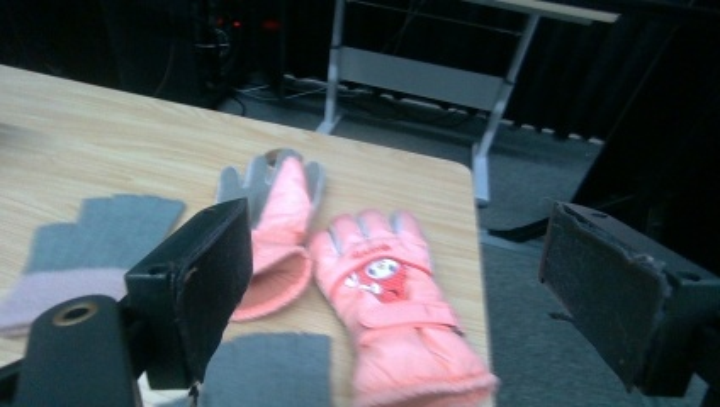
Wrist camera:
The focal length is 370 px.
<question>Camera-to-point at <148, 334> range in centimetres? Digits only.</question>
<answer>6.1</answer>
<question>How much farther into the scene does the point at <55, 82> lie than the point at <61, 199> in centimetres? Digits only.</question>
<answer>19.1</answer>
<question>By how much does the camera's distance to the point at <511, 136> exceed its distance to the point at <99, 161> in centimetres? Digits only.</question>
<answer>157.1</answer>
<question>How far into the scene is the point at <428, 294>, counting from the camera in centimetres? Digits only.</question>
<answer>27.5</answer>
